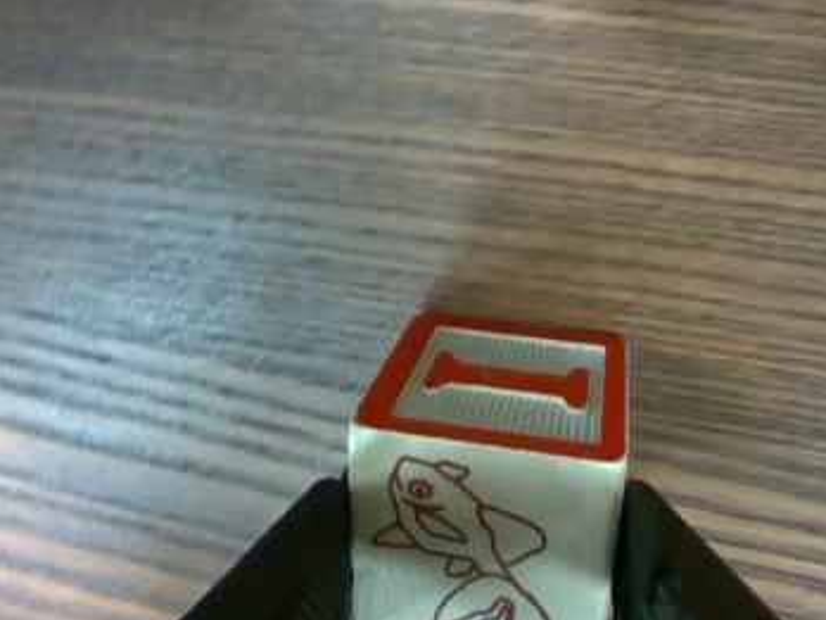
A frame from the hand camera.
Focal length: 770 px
What depth does the camera see the white cube at [487, 433] at? (in centimeters) Leave out the unit.
8
